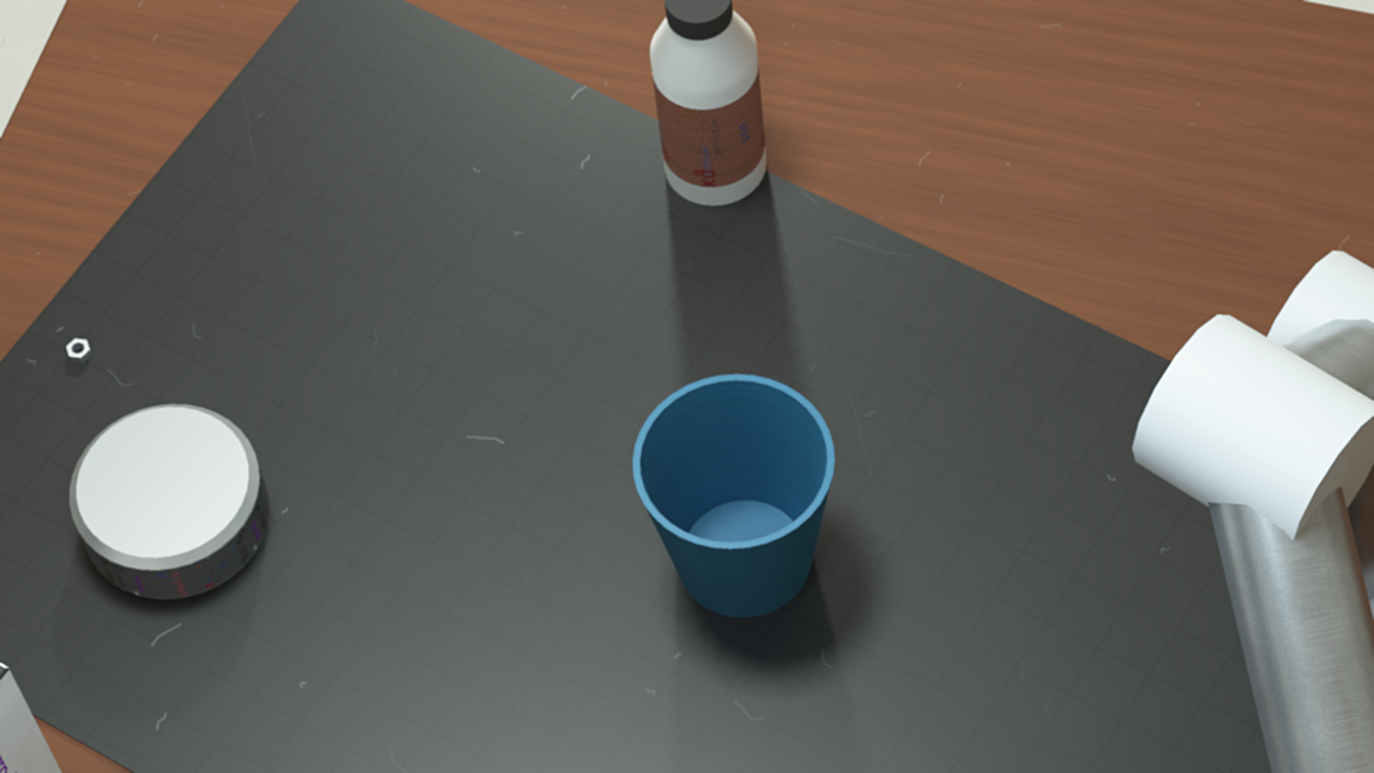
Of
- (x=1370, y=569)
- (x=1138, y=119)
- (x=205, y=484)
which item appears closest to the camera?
(x=1370, y=569)

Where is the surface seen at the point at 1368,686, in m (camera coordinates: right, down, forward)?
(0.243, 0.107, 1.254)

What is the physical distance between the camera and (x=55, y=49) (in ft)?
5.690

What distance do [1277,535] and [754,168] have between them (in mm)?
458

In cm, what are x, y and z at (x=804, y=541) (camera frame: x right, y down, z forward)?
(5.0, 6.5, 148.9)

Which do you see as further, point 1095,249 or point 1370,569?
point 1095,249

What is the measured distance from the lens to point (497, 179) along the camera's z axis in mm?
1673

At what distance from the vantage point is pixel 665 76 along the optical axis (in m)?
1.584

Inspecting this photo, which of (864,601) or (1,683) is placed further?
(864,601)

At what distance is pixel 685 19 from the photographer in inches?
61.18

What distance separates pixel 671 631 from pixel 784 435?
0.101 metres

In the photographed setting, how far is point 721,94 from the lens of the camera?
62.38 inches

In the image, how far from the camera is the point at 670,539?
1480mm

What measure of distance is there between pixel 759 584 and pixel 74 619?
31.0 centimetres

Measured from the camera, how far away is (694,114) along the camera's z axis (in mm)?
1596

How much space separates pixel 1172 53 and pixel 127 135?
50.6 centimetres

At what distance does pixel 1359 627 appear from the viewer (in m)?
1.257
